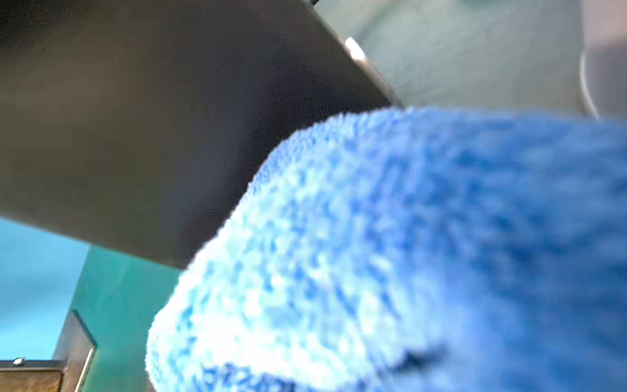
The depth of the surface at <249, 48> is 8.9 cm.
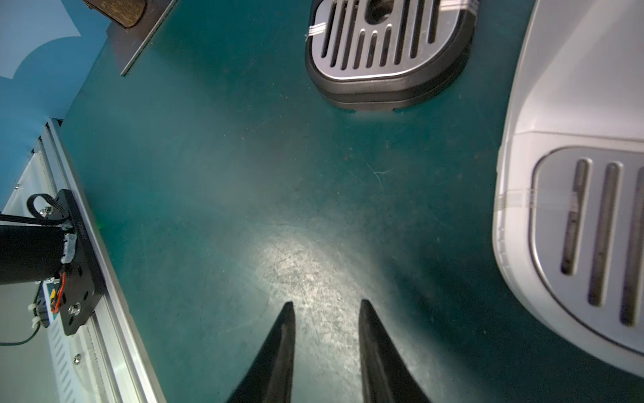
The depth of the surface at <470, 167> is 13.7 cm.
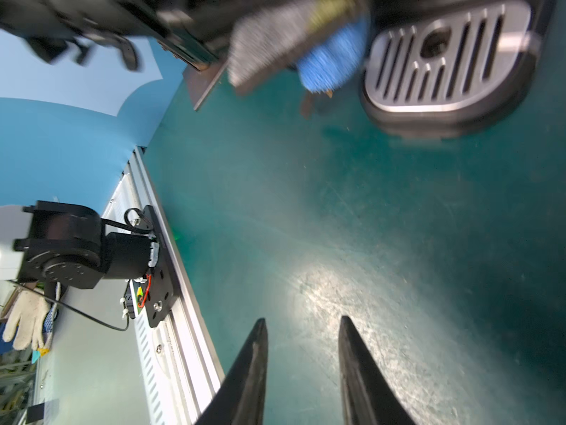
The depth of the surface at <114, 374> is 40.0 cm.
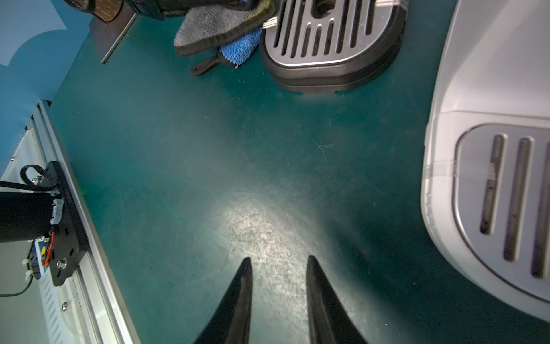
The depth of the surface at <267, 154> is 17.8 cm.
